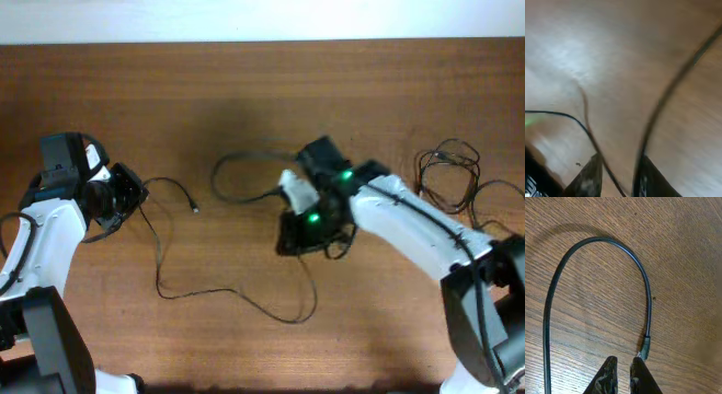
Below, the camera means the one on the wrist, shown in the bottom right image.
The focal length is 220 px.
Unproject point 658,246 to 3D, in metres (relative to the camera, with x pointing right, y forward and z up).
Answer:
(0.029, 0.184, 0.041)

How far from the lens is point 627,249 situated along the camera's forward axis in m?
0.170

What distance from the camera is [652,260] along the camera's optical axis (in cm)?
18.4

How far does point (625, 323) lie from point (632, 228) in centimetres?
7.8

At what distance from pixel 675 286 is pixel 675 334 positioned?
4.9cm

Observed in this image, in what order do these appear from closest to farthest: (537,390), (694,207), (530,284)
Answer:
(530,284), (537,390), (694,207)

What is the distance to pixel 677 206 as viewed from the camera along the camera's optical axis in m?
0.184

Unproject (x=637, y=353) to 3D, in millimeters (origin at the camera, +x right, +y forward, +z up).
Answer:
(13, 202, -53)

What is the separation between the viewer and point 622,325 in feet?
0.610

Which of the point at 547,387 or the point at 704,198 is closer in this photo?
the point at 547,387

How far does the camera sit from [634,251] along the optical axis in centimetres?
17.4

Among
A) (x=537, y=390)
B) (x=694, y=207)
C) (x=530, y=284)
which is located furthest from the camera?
(x=694, y=207)

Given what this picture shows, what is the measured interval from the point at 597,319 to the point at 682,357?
0.370 ft

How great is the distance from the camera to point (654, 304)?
19.8 centimetres

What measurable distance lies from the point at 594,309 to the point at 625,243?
0.055 meters

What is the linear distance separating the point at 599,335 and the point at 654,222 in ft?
0.329

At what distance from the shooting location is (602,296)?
0.171 metres

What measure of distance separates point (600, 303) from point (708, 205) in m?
0.135

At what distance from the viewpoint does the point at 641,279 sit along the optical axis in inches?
7.26

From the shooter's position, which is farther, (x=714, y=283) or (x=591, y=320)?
(x=714, y=283)

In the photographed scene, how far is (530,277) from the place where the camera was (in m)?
0.142

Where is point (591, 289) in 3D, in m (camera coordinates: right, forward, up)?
(-0.023, 0.165, 0.004)

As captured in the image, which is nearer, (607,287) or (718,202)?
(607,287)
